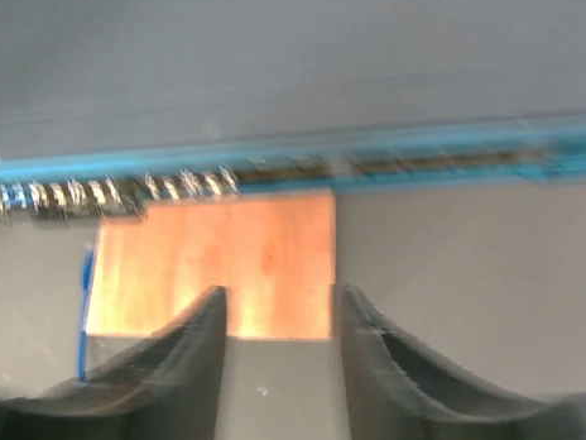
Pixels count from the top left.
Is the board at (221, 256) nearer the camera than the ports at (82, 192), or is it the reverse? the ports
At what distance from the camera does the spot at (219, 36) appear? 6.4 inches
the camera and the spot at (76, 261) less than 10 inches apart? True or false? false
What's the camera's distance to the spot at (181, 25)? 6.6 inches
